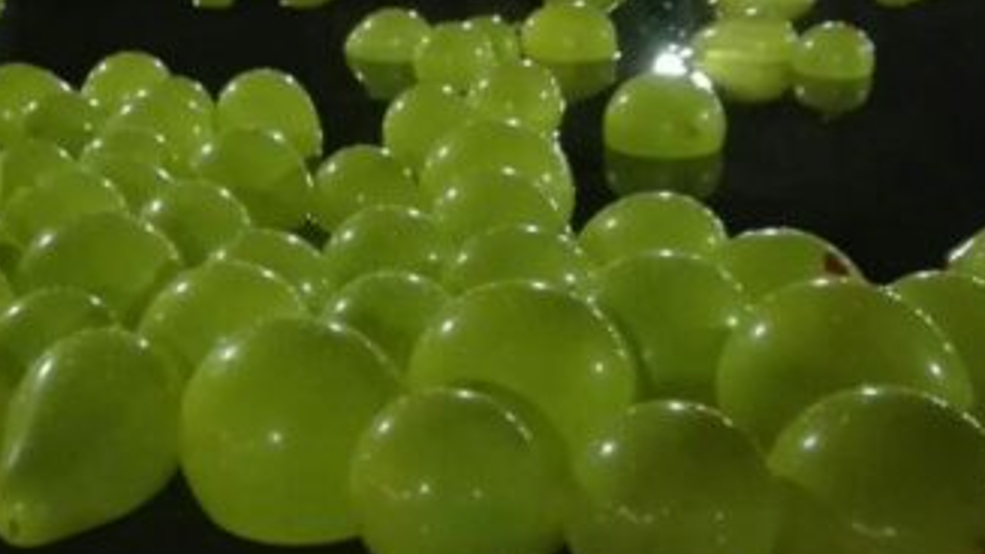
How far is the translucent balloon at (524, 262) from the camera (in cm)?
310.4
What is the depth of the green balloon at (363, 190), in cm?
403.9
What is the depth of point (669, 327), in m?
2.81
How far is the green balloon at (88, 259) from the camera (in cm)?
319.1
